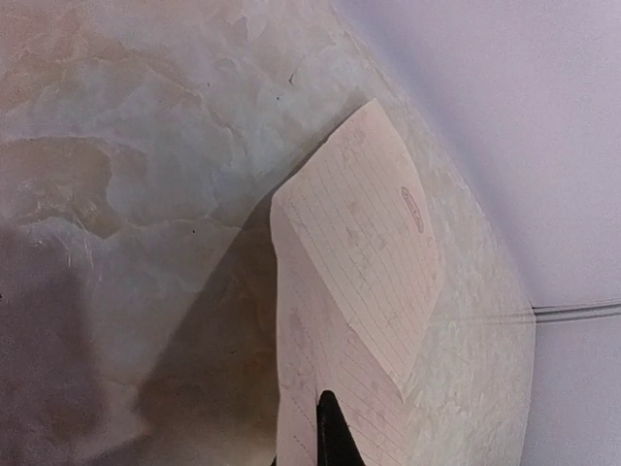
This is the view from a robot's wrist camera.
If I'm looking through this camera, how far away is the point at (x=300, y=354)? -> 13.2 cm
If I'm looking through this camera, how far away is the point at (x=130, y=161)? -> 9.6 cm
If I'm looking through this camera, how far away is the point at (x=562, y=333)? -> 61.5 cm
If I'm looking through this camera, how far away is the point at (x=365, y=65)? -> 21.2 cm
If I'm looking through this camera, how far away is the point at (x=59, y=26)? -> 7.8 cm
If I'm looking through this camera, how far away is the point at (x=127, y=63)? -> 9.7 cm
